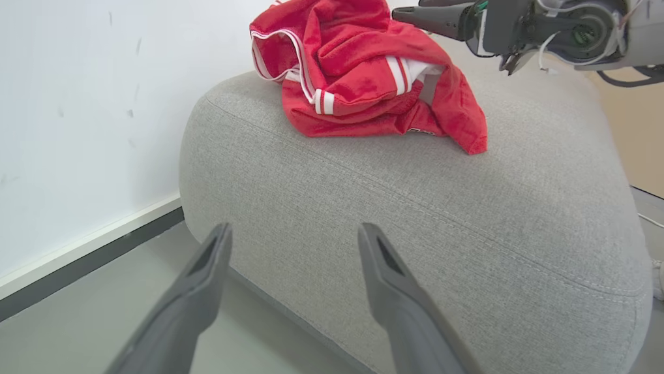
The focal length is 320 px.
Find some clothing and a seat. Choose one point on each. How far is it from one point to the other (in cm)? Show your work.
Clothing: pixel (357, 72), depth ≈ 29.1 cm
Seat: pixel (430, 235), depth ≈ 28.4 cm
Offset across the image ≈ 16.4 cm
Depth offset = 29.1 - 28.4 = 0.7 cm
Straight-line distance = √(offset across the image² + depth offset²) = √(16.4² + 0.7²) = 16.4 cm
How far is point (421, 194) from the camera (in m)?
0.29
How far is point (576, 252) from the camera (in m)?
0.25
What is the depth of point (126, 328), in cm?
46.8
